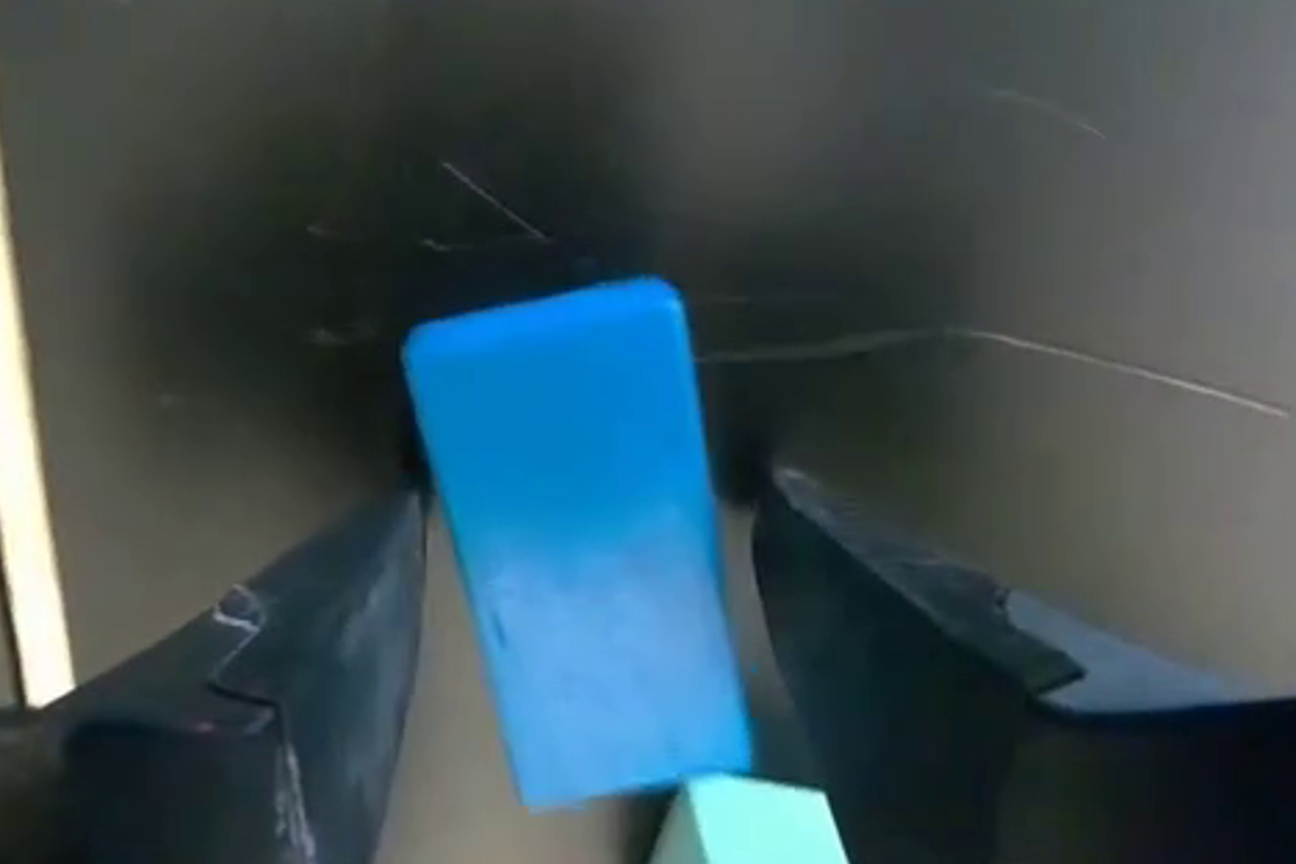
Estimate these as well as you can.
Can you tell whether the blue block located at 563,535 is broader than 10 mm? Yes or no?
yes
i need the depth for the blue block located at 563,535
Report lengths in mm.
99
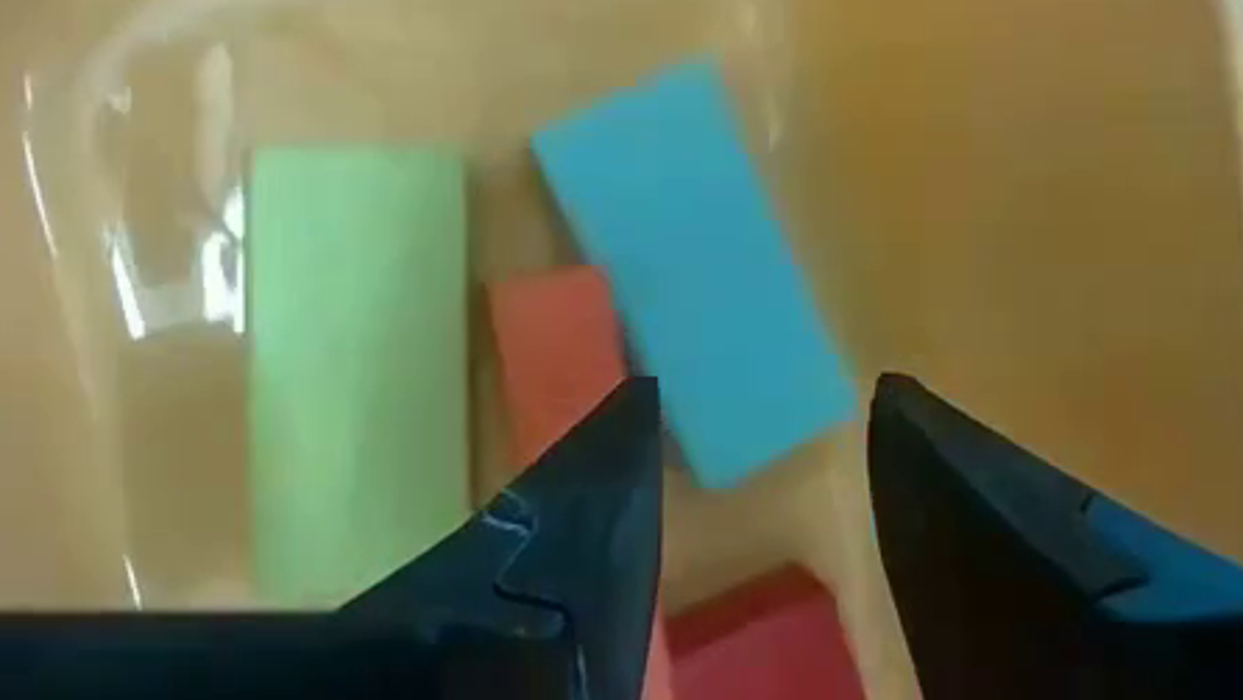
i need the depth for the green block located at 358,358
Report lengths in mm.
117
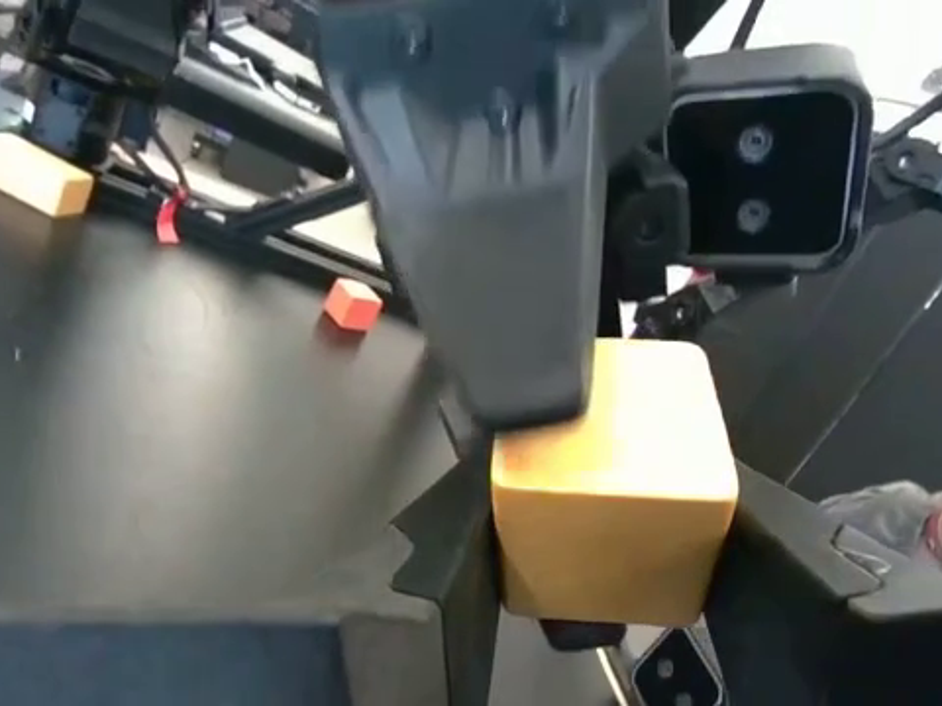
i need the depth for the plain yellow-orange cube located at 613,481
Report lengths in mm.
69
